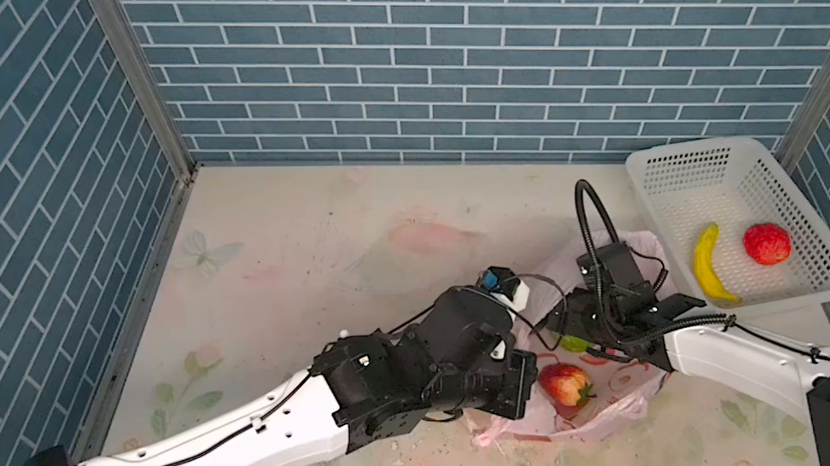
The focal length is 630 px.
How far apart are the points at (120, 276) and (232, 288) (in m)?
0.186
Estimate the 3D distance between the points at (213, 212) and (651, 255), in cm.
79.7
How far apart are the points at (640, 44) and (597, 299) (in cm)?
53.8
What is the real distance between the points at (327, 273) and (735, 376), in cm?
69.8
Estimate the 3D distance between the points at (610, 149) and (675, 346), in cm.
67.4
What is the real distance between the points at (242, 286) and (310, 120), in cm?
33.9
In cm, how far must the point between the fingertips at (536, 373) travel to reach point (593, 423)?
9.0
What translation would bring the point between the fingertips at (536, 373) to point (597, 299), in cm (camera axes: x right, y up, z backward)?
7.2, 8.3, -0.9
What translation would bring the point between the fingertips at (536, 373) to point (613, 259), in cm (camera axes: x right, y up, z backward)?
9.0, 13.0, -0.6
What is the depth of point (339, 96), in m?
1.158
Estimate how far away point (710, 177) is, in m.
1.186
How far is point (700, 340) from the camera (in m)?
0.618
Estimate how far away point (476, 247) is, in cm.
110.8
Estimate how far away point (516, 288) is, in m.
0.669
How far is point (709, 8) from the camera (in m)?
1.017
